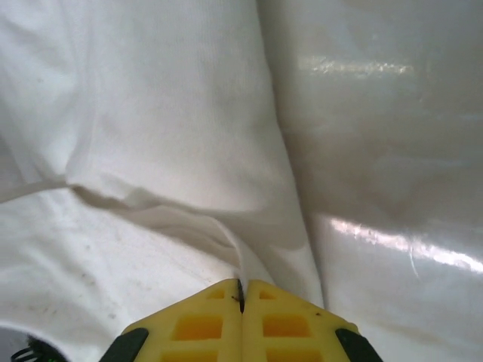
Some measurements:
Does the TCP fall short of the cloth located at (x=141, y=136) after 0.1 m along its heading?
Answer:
no
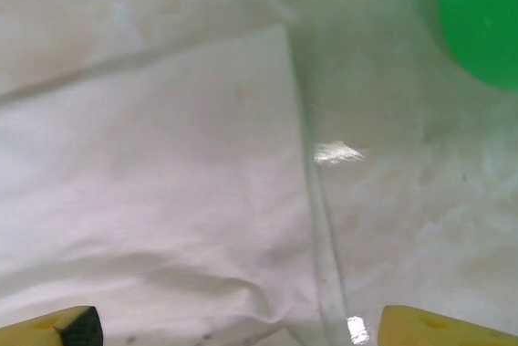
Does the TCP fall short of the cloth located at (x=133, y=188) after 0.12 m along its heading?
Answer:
no
